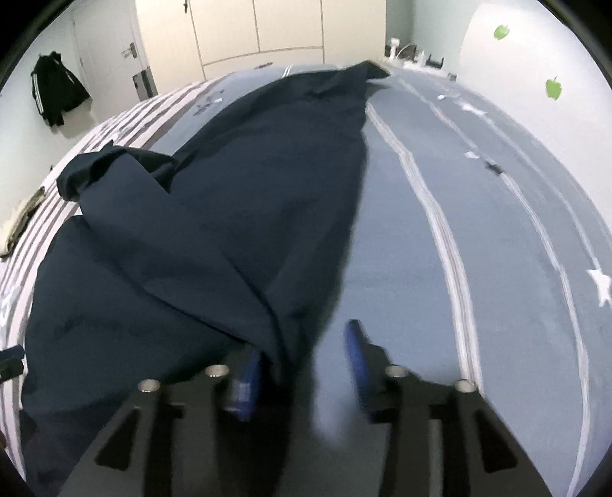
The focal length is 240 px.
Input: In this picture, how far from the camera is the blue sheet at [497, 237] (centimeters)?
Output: approximately 16.4 cm
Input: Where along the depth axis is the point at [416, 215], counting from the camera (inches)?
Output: approximately 7.1 in
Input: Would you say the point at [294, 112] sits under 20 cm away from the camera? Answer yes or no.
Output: no
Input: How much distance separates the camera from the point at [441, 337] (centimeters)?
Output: approximately 12.3 cm
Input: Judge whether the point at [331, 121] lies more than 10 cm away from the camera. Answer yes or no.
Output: yes
